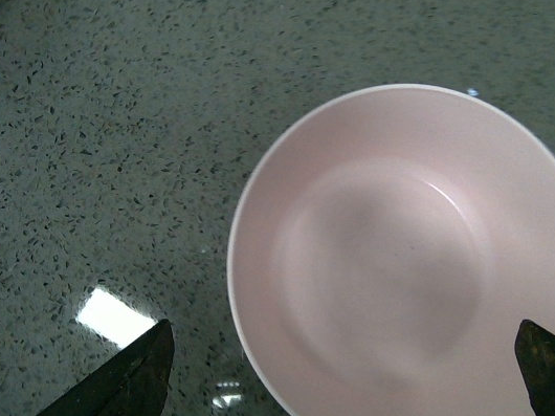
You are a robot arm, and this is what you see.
Relative to the camera, the salmon-pink plate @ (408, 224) sits at a depth of 6.8 inches.
Relative to the end effector, the salmon-pink plate falls on the right.
